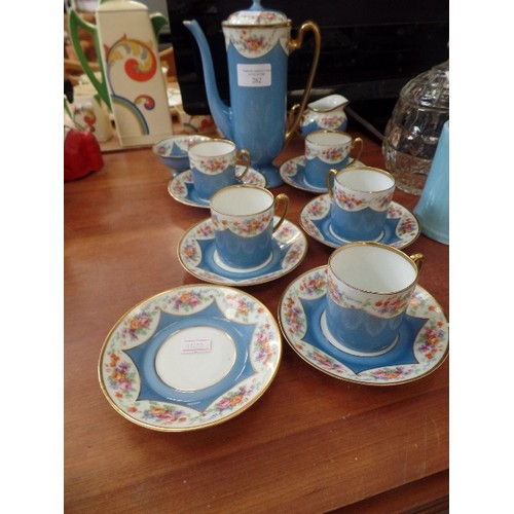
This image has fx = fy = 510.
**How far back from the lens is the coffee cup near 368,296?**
About 275mm from the camera.

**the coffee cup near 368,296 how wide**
Around 47mm across.

